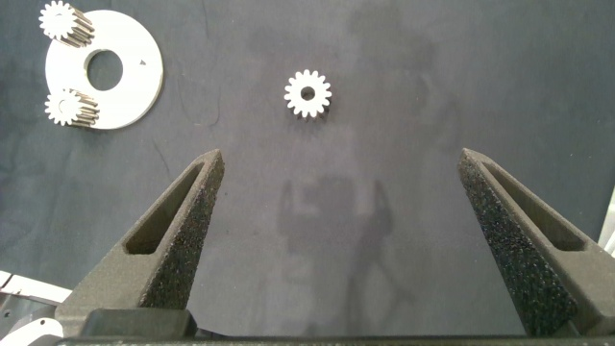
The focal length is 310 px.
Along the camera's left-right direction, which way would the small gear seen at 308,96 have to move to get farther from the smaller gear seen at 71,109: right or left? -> Right
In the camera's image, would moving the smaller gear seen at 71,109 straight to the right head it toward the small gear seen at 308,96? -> Yes
